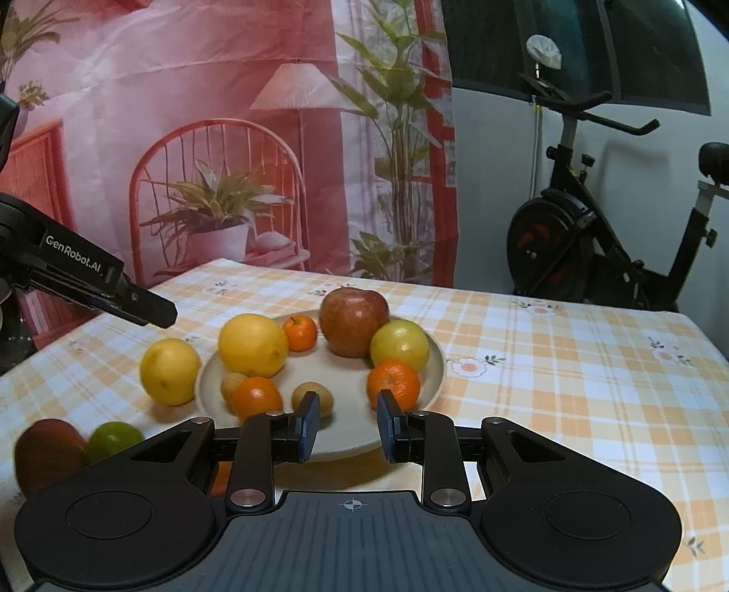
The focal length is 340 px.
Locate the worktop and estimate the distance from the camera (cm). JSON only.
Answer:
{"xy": [569, 364], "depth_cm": 26.7}

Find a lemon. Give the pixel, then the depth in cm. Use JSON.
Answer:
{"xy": [169, 371], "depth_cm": 23.5}

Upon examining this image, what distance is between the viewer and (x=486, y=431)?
3.30 inches

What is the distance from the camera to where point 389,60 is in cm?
71.4

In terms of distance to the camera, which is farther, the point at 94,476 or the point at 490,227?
the point at 490,227

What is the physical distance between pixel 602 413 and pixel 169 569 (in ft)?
0.924

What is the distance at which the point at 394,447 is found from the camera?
9.7cm

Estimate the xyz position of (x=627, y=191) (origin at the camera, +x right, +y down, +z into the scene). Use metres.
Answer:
(1.096, -0.501, 0.930)

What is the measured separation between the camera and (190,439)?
7.6 centimetres

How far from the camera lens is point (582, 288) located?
1021mm

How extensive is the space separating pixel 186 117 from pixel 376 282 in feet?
1.768

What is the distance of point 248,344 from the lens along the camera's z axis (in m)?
0.260

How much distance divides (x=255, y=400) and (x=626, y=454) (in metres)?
0.262

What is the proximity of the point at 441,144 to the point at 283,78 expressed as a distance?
1.635 ft

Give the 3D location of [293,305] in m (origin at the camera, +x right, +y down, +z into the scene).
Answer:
(-0.072, -0.017, 0.437)

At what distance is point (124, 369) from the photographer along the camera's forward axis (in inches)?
12.27

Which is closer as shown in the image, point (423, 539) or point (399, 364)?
point (423, 539)

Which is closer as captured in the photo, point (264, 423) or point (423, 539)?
point (423, 539)

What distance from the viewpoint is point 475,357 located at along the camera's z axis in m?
0.297
